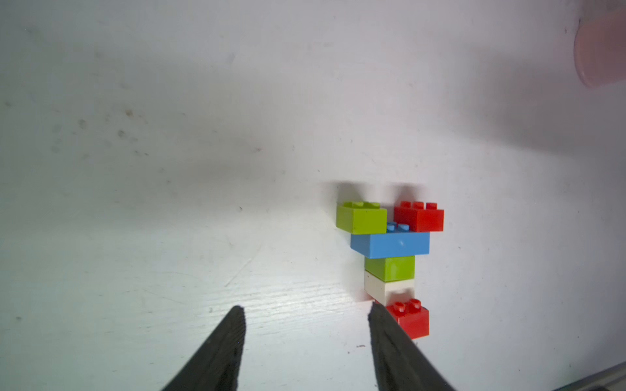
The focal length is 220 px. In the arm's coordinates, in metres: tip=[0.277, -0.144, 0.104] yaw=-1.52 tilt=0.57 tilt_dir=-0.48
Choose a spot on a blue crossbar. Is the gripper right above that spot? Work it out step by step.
Blue crossbar: at (389, 244)
Where the gripper would land: (276, 258)
Gap right in the image ≈ 0.087 m
Gap up in the image ≈ 0.012 m
Image right, in the arm's axes = (cos(yaw), sin(yaw)) = (cos(-1.52), sin(-1.52)) = (0.051, -0.999)
Image up, in the arm's axes = (-sin(yaw), cos(yaw)) = (0.999, 0.051)
Move = gap right × image right + gap up × image up = 0.087 × (0.051, -0.999) + 0.012 × (0.999, 0.051) = (0.016, -0.086) m
New position = tip + move = (0.277, -0.144) + (0.016, -0.086) = (0.293, -0.230) m
Length of the move = √(0.016² + (-0.086)²) = 0.087 m
Lined up (within 0.02 m)? 0.087 ≥ 0.02, so no
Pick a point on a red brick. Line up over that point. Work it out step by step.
Red brick: at (412, 321)
Where the gripper would land: (276, 258)
Gap right in the image ≈ 0.108 m
Gap up in the image ≈ -0.049 m
Image right, in the arm's axes = (cos(yaw), sin(yaw)) = (cos(-1.52), sin(-1.52)) = (0.051, -0.999)
Image up, in the arm's axes = (-sin(yaw), cos(yaw)) = (0.999, 0.051)
Move = gap right × image right + gap up × image up = 0.108 × (0.051, -0.999) + (-0.049) × (0.999, 0.051) = (-0.043, -0.110) m
New position = tip + move = (0.277, -0.144) + (-0.043, -0.110) = (0.234, -0.254) m
Length of the move = √((-0.043)² + (-0.110)²) = 0.118 m
Lined up before the move (within 0.02 m)? 0.118 ≥ 0.02, so no
